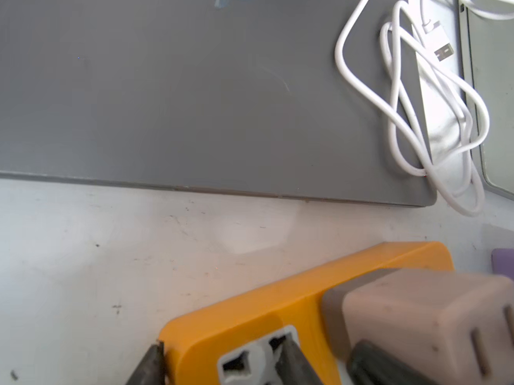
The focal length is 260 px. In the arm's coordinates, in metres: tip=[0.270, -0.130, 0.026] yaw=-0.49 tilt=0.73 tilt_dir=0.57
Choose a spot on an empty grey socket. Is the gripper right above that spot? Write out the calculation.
Empty grey socket: pixel (247, 378)
Going straight down, the gripper lands at: (219, 355)
Offset right in the image: about 0.005 m
Offset up in the image: about -0.004 m
Image right, in the arm's axes = (cos(yaw), sin(yaw)) = (cos(-0.49), sin(-0.49)) = (0.882, -0.471)
Image up, in the arm's axes = (-sin(yaw), cos(yaw)) = (0.471, 0.882)
Move = offset right * image right + offset up * image up = 0.005 * (0.882, -0.471) + (-0.004) * (0.471, 0.882) = (0.003, -0.006) m
Target = tip + move = (0.270, -0.130) + (0.003, -0.006) = (0.273, -0.136) m
Distance to move = sqrt(0.003^2 + (-0.006)^2) = 0.007 m
Lined up (within 0.02 m)? 0.007 < 0.02, so yes
